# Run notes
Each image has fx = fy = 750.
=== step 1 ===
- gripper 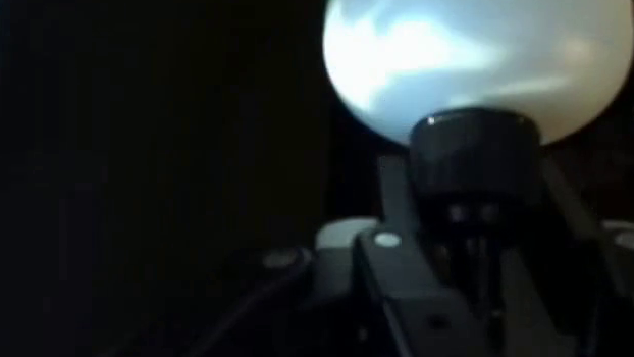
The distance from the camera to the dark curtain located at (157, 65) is 21.8 centimetres.
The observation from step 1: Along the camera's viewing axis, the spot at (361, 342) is 12.3 centimetres out.
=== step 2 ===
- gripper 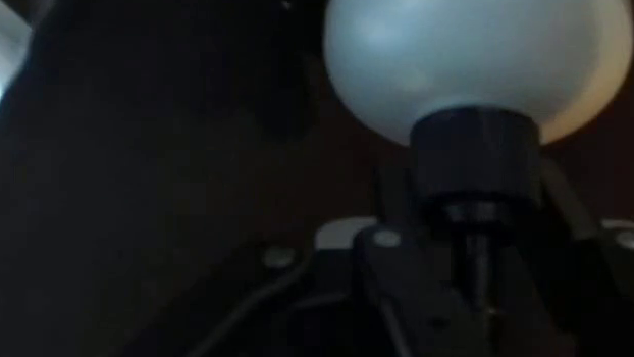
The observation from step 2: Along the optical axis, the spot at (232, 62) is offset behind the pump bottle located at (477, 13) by 4.9 centimetres.
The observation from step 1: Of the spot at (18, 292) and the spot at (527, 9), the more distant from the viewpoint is the spot at (18, 292).
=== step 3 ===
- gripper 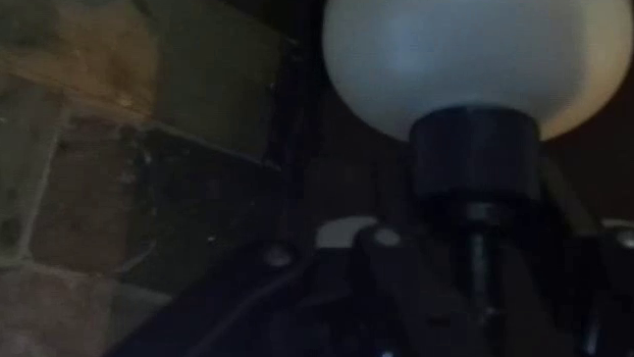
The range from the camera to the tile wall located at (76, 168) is 20.3 centimetres.
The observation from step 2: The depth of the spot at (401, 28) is 14.3 centimetres.
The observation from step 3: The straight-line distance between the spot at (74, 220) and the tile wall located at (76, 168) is 1.4 centimetres.
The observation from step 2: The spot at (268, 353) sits 11.8 centimetres from the camera.
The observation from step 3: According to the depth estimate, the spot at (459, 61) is 14.1 centimetres from the camera.
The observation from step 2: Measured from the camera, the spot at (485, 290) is 13.8 centimetres away.
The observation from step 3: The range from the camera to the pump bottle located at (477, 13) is 13.7 centimetres.
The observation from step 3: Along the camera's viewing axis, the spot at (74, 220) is 20.1 centimetres out.
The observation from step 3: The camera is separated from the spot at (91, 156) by 20.6 centimetres.
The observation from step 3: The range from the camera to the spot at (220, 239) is 23.0 centimetres.
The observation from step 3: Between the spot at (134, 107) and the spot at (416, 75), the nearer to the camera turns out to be the spot at (416, 75).
